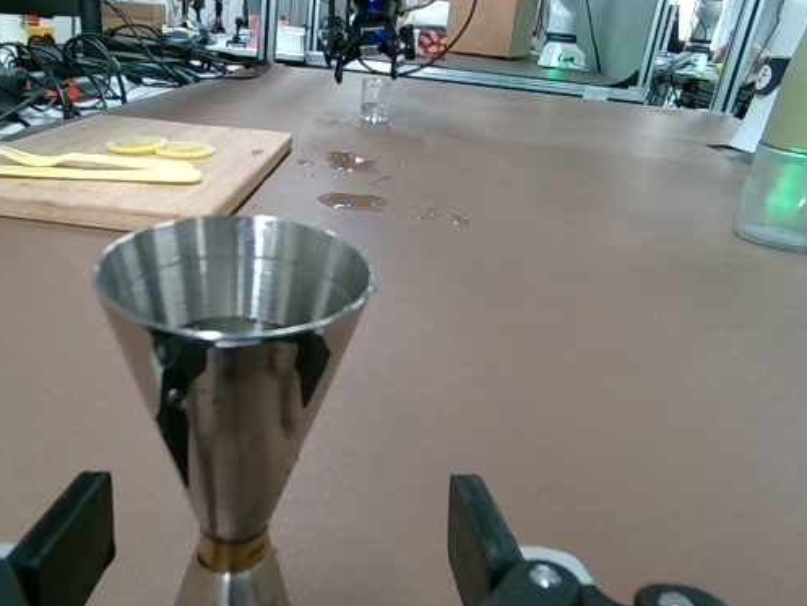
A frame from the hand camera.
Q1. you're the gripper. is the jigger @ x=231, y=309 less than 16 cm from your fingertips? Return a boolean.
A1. true

